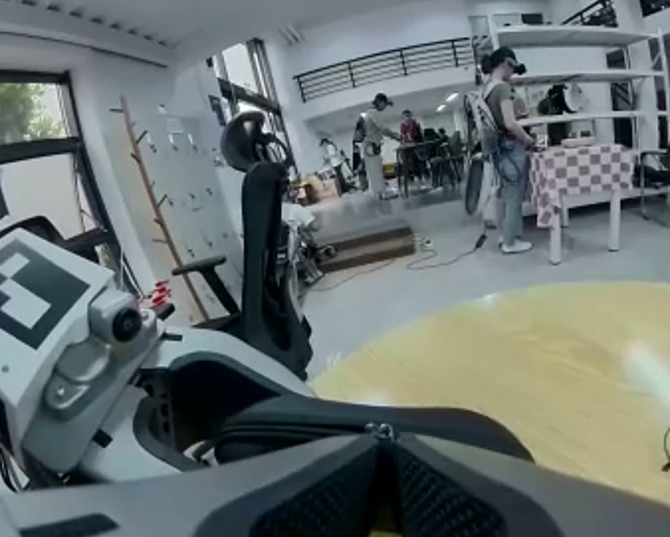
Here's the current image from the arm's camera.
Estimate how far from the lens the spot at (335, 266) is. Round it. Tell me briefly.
It's roughly 3.0 meters from the lens.
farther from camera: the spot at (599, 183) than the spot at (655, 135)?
No.
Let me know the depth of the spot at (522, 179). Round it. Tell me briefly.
The depth is 1.8 meters.
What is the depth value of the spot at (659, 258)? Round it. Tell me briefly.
Approximately 1.3 meters.
